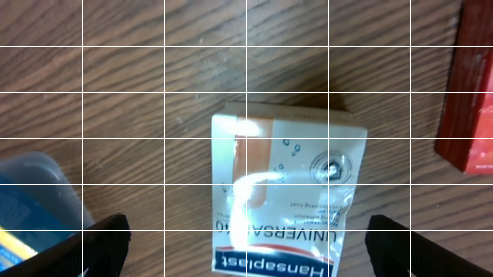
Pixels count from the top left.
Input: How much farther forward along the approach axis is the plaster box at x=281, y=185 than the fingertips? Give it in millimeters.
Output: Roughly 37 millimeters.
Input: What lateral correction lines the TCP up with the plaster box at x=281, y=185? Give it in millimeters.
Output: Should be 19 millimeters right.
